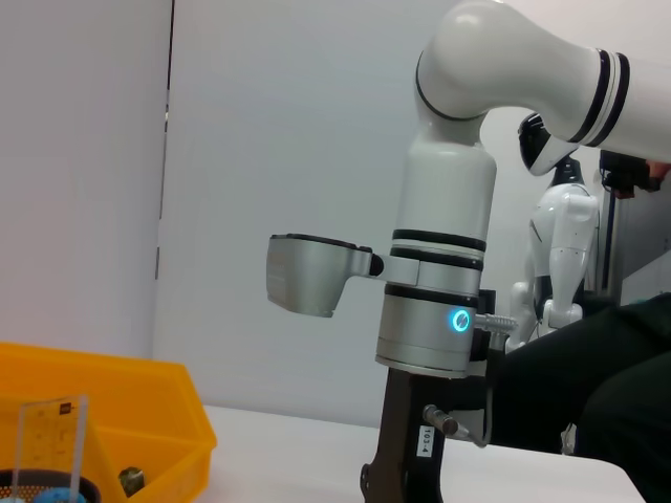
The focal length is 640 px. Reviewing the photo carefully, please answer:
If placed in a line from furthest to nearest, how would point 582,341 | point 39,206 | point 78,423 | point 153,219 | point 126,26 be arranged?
point 582,341 → point 153,219 → point 126,26 → point 39,206 → point 78,423

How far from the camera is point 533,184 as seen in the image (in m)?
2.69

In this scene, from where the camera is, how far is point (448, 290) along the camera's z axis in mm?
409

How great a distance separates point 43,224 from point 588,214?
156.3cm

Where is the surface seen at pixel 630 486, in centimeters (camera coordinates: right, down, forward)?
(31.0, 23.9, 66.2)

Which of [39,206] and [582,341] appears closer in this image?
[39,206]

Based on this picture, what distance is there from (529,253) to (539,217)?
0.16 meters

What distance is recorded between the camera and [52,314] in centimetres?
66.0

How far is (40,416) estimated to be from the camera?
27.2 centimetres

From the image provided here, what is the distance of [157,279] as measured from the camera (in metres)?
0.86

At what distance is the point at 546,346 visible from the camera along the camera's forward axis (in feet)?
4.09

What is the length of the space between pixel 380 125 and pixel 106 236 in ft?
1.17

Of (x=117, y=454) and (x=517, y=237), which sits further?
(x=517, y=237)

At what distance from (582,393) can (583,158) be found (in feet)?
5.04

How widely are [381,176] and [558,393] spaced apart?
65.8 cm

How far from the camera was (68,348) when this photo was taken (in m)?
0.69

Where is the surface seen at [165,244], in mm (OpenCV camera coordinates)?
(-220, -13, 863)

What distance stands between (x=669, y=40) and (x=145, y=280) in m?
2.62

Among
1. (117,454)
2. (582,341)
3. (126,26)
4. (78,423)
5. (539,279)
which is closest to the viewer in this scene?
(78,423)

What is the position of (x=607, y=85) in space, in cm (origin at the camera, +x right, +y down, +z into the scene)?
(16.8, -10.2, 38.8)

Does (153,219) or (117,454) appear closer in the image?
(117,454)

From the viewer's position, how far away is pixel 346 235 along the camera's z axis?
816 mm

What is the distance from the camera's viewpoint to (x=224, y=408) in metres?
0.83
